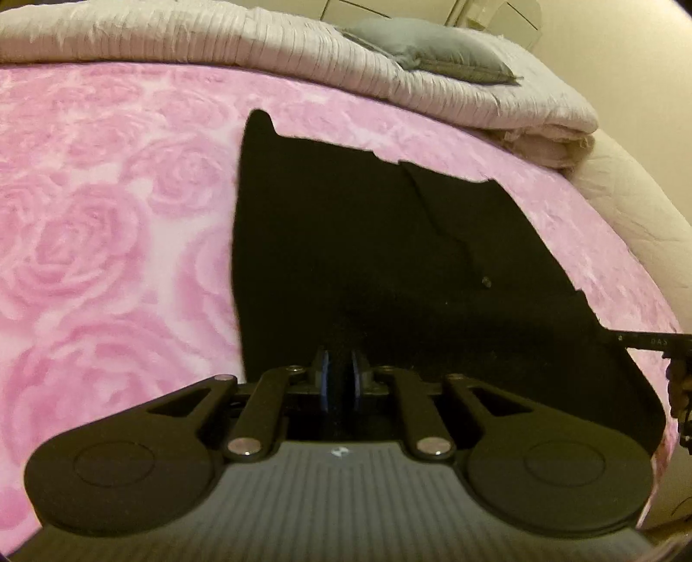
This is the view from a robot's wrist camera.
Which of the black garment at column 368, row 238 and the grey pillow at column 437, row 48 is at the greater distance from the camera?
The grey pillow
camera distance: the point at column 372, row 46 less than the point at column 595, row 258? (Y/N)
N
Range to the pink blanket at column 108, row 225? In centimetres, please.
17.8 cm
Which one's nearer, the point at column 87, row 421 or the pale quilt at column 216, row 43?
The point at column 87, row 421
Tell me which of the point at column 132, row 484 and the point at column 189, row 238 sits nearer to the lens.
The point at column 132, row 484
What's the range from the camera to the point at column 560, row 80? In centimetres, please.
75.1 cm
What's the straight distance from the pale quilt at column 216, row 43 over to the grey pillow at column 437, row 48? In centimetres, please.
48.5 cm
